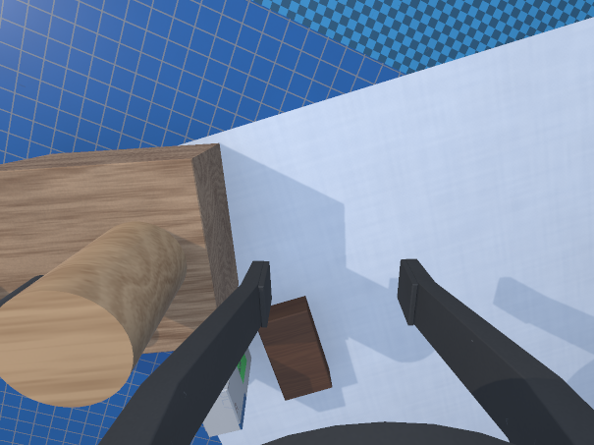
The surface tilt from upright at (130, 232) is 0 degrees.
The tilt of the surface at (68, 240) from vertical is 90 degrees.
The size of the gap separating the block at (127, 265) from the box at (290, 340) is 2.3 cm.
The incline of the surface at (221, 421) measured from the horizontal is 0 degrees.
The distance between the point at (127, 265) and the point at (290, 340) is 14.2 cm.
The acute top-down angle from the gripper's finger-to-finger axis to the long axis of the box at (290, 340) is 75 degrees.
